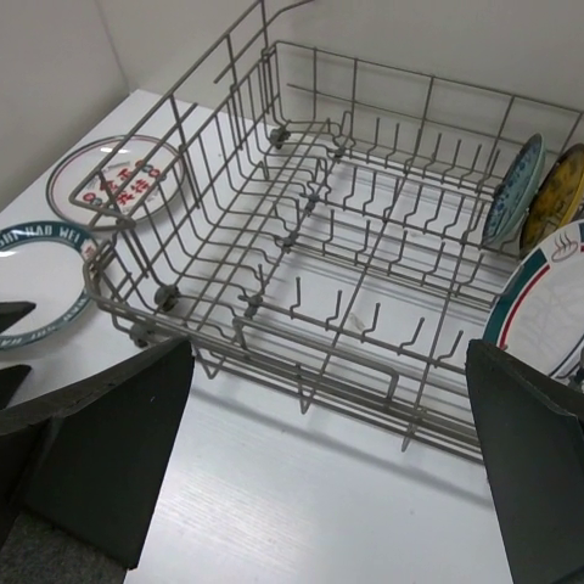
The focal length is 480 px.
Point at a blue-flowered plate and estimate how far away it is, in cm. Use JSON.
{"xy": [517, 191], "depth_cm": 61.7}
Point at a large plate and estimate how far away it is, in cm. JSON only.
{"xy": [31, 262], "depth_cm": 63.5}
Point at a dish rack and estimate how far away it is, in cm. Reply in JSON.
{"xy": [312, 250], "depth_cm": 63.9}
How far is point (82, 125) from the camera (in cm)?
80.4
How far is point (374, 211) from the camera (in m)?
0.69
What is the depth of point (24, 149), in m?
0.71
